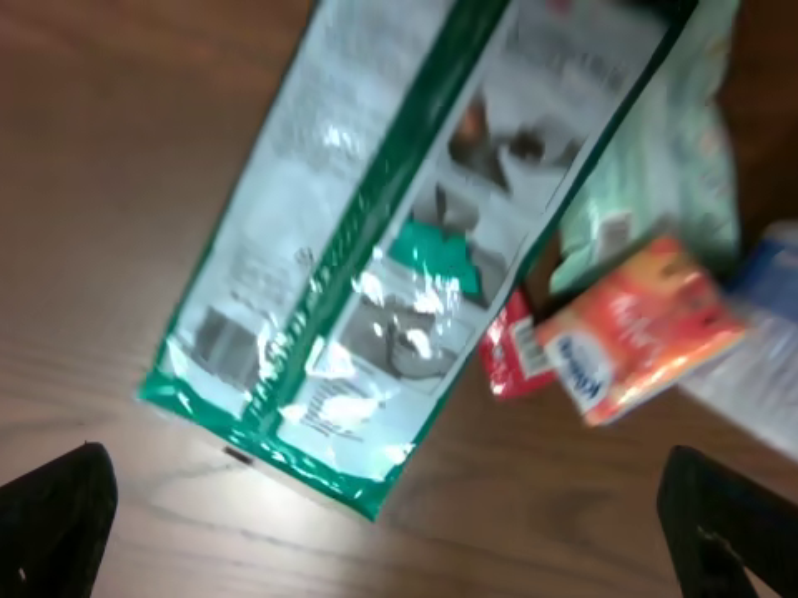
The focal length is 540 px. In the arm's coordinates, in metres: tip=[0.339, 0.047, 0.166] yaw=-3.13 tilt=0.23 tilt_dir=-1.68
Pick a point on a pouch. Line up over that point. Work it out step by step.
Pouch: at (386, 249)
Where the gripper would land: (373, 305)
Gap right in the picture ≈ 0.006 m
Gap up in the picture ≈ 0.025 m
Picture right, in the arm's axes = (cos(yaw), sin(yaw)) = (cos(-3.13), sin(-3.13)) = (-1.000, -0.012)
Picture up, in the arm's axes = (-sin(yaw), cos(yaw)) = (0.012, -1.000)
Move = gap right * picture right + gap up * picture up = 0.006 * (-1.000, -0.012) + 0.025 * (0.012, -1.000) = (-0.006, -0.025) m
Target = tip + move = (0.339, 0.047) + (-0.006, -0.025) = (0.333, 0.022) m
Distance to move = sqrt((-0.006)^2 + (-0.025)^2) = 0.026 m
Already lined up (within 0.02 m)? 0.026 >= 0.02, so no
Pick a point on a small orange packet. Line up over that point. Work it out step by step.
Small orange packet: at (627, 334)
Where the gripper would land: (373, 305)
Gap right in the picture ≈ 0.108 m
Gap up in the picture ≈ -0.008 m
Picture right, in the arm's axes = (cos(yaw), sin(yaw)) = (cos(-3.13), sin(-3.13)) = (-1.000, -0.012)
Picture up, in the arm's axes = (-sin(yaw), cos(yaw)) = (0.012, -1.000)
Move = gap right * picture right + gap up * picture up = 0.108 * (-1.000, -0.012) + (-0.008) * (0.012, -1.000) = (-0.108, 0.007) m
Target = tip + move = (0.339, 0.047) + (-0.108, 0.007) = (0.231, 0.054) m
Distance to move = sqrt((-0.108)^2 + 0.007^2) = 0.108 m
Already lined up (within 0.02 m)? 0.108 >= 0.02, so no
